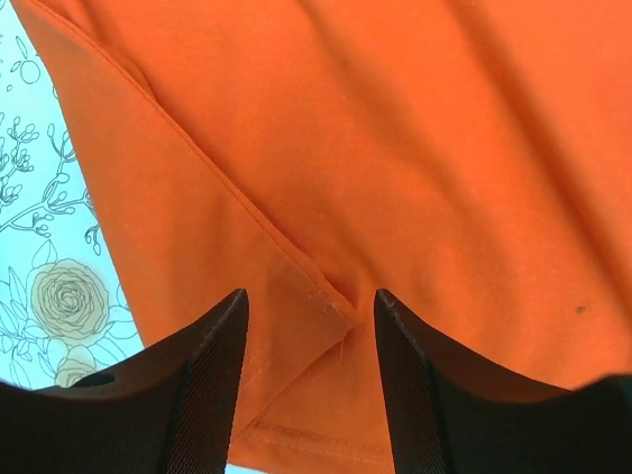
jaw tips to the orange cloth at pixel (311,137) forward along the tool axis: 52 millimetres
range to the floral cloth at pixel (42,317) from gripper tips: 131 millimetres
